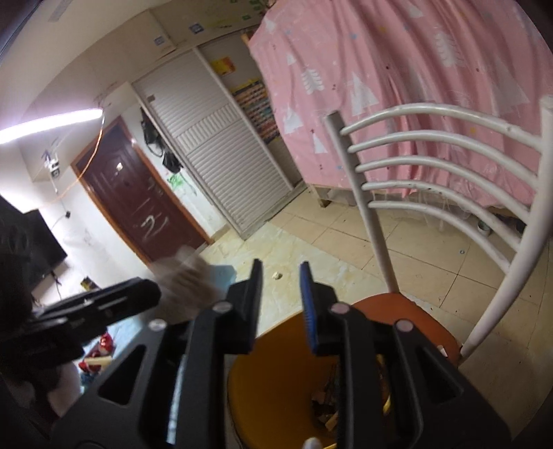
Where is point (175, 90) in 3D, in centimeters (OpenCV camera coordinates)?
(-99.2, -121.0, 157.6)

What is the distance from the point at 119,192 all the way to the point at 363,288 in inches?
105.29

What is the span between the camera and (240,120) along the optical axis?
6.259 ft

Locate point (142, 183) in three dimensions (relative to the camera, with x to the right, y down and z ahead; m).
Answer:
(-1.653, -0.412, 2.150)

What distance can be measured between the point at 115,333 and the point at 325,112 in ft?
4.45

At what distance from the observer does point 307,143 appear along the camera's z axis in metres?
1.40

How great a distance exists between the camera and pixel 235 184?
6.618 feet

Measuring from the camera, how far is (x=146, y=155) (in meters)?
2.07

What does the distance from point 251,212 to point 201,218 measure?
78.5 centimetres

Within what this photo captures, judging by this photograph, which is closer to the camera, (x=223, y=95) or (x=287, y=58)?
(x=287, y=58)

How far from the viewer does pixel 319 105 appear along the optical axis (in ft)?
3.70

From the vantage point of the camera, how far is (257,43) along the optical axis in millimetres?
1181

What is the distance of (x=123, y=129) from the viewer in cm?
185.9

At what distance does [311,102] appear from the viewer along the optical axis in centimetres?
116.0

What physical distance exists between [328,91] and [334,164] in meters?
0.47

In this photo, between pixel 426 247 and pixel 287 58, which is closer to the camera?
pixel 426 247

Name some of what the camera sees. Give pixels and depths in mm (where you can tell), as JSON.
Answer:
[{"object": "yellow bin", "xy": [272, 380], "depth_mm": 295}, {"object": "scrap", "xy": [276, 275], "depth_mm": 1450}, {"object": "white wad", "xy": [186, 283]}, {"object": "orange seat", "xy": [397, 311], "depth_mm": 385}]

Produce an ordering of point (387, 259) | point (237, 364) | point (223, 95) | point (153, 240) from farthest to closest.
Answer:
1. point (153, 240)
2. point (223, 95)
3. point (387, 259)
4. point (237, 364)
